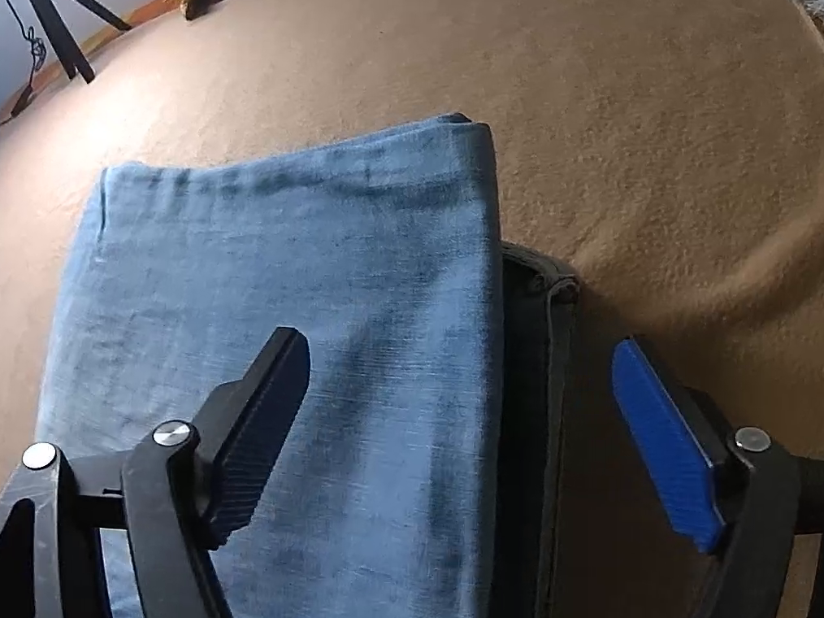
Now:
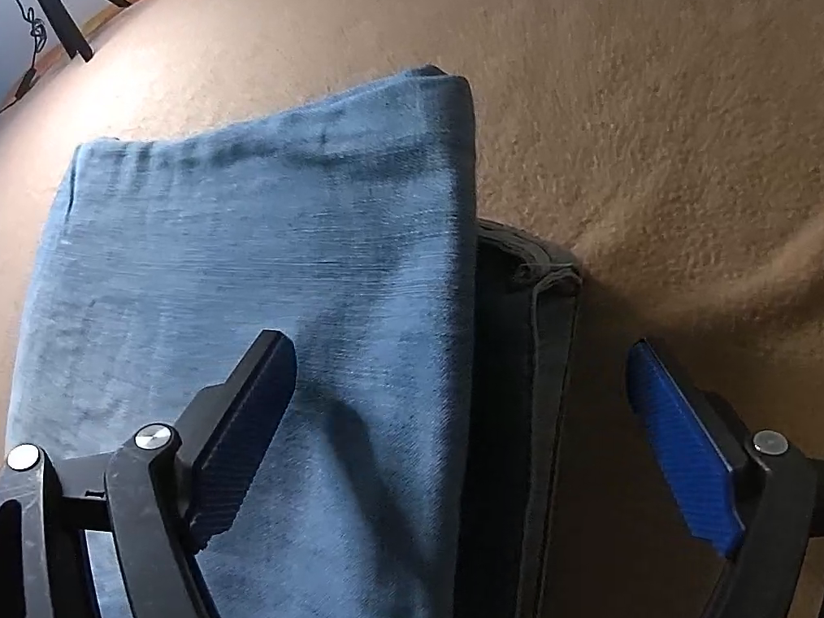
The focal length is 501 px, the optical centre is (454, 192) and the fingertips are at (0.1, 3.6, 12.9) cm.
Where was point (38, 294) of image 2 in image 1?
[71, 309]
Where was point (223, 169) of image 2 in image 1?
[267, 196]
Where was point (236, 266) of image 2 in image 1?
[284, 281]
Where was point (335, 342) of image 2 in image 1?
[383, 341]
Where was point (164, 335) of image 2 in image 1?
[214, 344]
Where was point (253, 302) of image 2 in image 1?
[303, 312]
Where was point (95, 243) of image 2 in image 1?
[133, 261]
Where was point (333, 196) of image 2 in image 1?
[378, 221]
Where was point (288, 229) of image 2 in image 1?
[335, 249]
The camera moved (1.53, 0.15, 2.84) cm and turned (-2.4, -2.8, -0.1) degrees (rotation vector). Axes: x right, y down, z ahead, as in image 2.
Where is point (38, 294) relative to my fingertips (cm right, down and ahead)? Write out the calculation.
Match in image 1: (71, 309)
Lens distortion: too large to triangulate
Depth ≈ 17.5 cm
Right of the camera ≈ -20.0 cm
Down from the camera ≈ 4.9 cm
From the fingertips = (right, down, depth) - fingertips = (-20.0, 4.9, 17.5) - (0.1, 3.6, 12.9) = (-20.1, 1.3, 4.6) cm
Between the fingers? no
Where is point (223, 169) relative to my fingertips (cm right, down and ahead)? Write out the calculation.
Match in image 1: (267, 196)
Lens distortion: too large to triangulate
Depth ≈ 15.9 cm
Right of the camera ≈ -8.0 cm
Down from the camera ≈ -0.8 cm
From the fingertips = (right, down, depth) - fingertips = (-8.0, -0.8, 15.9) - (0.1, 3.6, 12.9) = (-8.1, -4.4, 3.0) cm
Between the fingers? no
